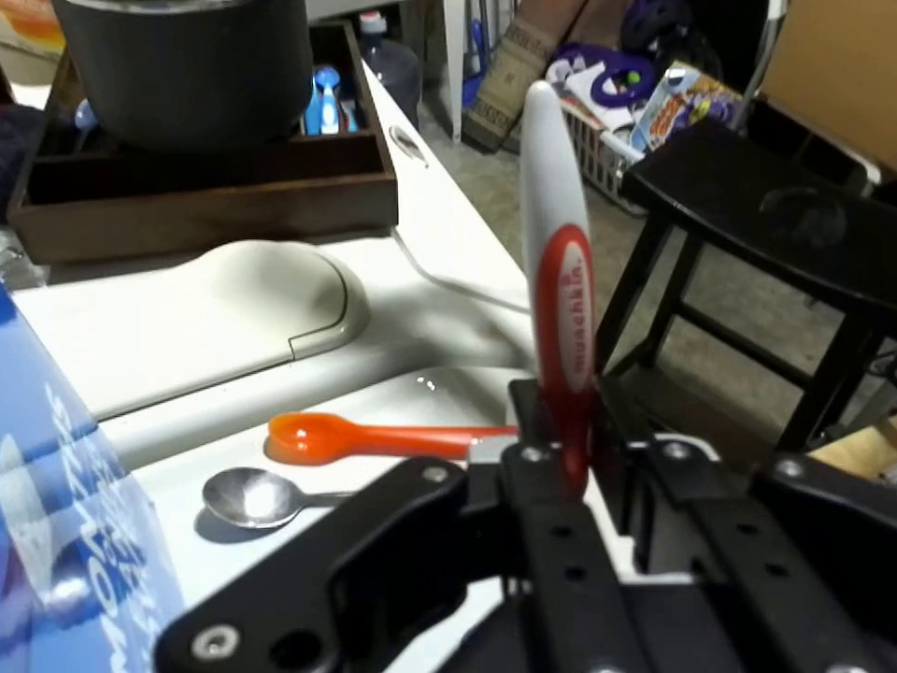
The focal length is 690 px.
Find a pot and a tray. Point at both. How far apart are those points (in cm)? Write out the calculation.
Pot: at (188, 85), depth ≈ 50.6 cm
Tray: at (214, 220), depth ≈ 55.0 cm
Gap across the image ≈ 9.2 cm
Depth gap = 55.0 − 50.6 = 4.4 cm
Straight-line distance = √(gap across the image² + depth gap²) = √(9.2² + 4.4²) = 10.2 cm
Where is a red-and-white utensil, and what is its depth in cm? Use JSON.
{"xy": [562, 289], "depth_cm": 14.8}
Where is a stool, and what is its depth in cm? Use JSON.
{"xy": [812, 224], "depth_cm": 101.2}
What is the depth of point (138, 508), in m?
0.353
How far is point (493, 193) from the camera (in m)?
2.278
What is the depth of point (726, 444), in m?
1.553
